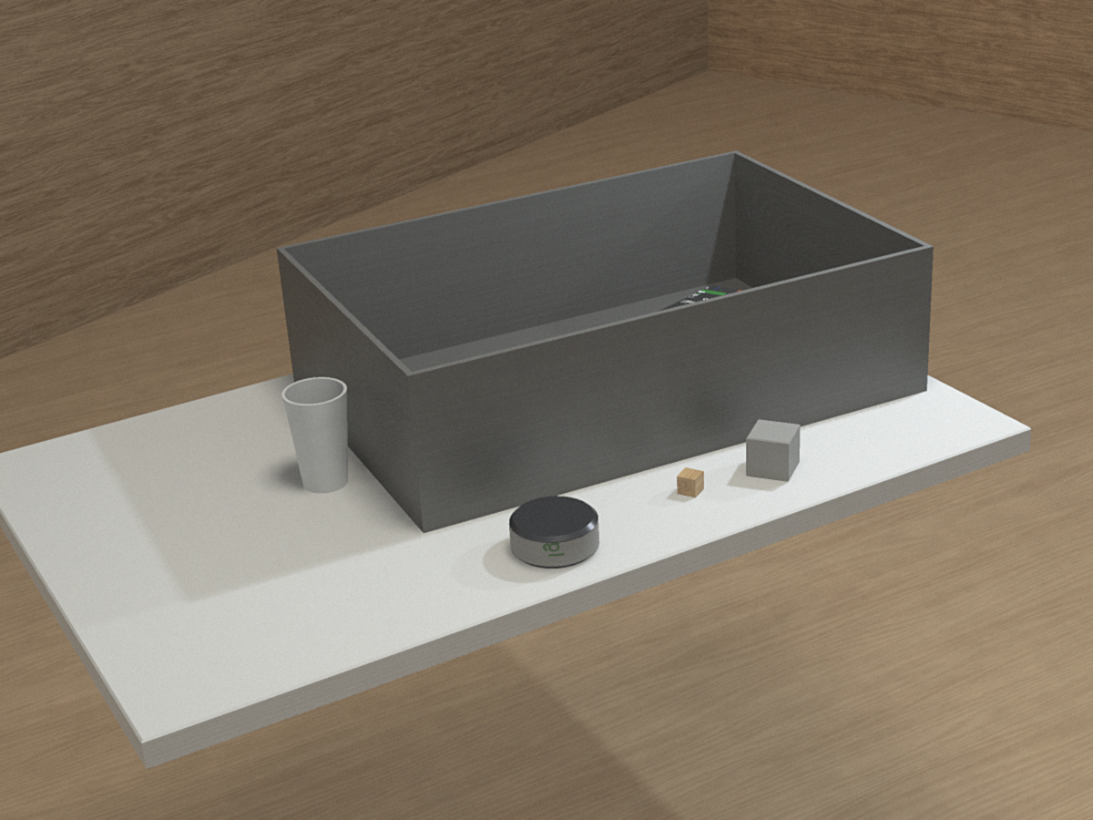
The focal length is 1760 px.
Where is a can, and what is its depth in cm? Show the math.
Pixel: (554, 532)
Opposite edges: (509, 532), (598, 532)
Size in the image = 598 − 509 = 89 px
True size ≈ 8.4 cm
Depth = focal length × true size / size in the image = 1760 × 8.4 / 89 = 166.1 cm
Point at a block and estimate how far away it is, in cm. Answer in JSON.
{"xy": [690, 482], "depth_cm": 174.4}
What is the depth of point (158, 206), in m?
4.488
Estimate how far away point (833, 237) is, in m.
2.022
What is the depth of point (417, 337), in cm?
208.4
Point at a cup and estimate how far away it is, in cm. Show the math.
Pixel: (319, 432)
Opposite edges: (314, 378), (316, 492)
Size in the image = √((316 − 314)² + (492 − 378)²) = 114 px
True size ≈ 11.7 cm
Depth = focal length × true size / size in the image = 1760 × 11.7 / 114 = 180.6 cm
